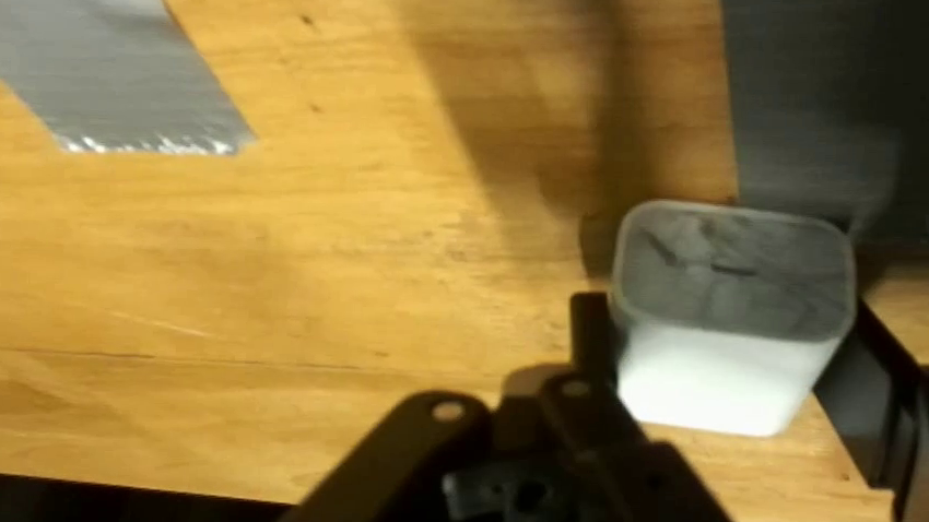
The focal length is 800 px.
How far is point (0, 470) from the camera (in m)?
0.44
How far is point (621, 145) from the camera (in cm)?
14.2
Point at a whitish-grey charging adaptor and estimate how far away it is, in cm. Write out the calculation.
Position in the image: (714, 382)
Edge pixels: (610, 305), (849, 335)
Size in pixels = sqrt((849 - 610)**2 + (335 - 305)**2) = 241 px
Actual size ~ 4.1 cm
Depth = focal length * actual size / size in pixels = 800 * 4.1 / 241 = 13.6 cm
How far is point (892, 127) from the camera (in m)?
0.13
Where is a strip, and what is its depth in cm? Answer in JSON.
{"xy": [90, 34], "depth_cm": 14.0}
